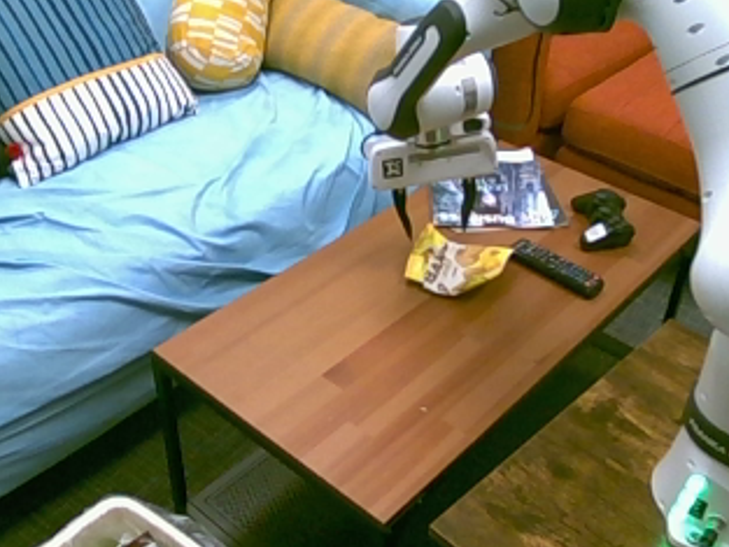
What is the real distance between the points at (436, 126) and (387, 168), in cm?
17.4
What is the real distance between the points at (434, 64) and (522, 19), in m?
0.12
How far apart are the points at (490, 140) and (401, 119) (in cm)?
23.3
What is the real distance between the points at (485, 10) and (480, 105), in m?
0.22
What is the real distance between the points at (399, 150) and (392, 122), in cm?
17.3
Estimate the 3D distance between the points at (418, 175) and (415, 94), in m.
0.26
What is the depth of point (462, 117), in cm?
124.4
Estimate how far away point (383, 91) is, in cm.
120.4
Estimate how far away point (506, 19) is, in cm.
103.4
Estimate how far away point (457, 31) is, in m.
1.06
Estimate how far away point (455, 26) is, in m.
1.06
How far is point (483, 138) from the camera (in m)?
1.37
